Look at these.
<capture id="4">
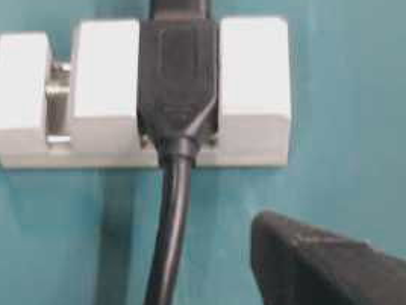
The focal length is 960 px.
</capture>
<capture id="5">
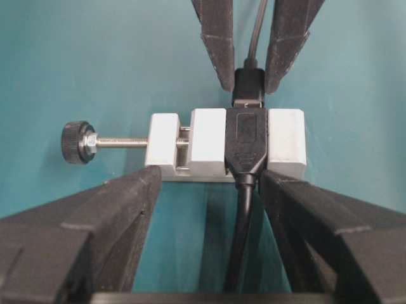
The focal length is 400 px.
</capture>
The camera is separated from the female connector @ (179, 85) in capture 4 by 201 mm.
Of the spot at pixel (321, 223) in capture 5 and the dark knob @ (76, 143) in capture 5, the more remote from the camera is the dark knob @ (76, 143) in capture 5.
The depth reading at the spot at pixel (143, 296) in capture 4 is 204 mm.
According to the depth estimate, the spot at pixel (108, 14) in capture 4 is 243 mm from the camera.
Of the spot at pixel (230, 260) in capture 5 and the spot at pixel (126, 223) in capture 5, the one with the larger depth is the spot at pixel (230, 260) in capture 5.
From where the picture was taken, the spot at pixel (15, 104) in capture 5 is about 215 mm away.
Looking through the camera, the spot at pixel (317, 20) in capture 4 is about 240 mm away.
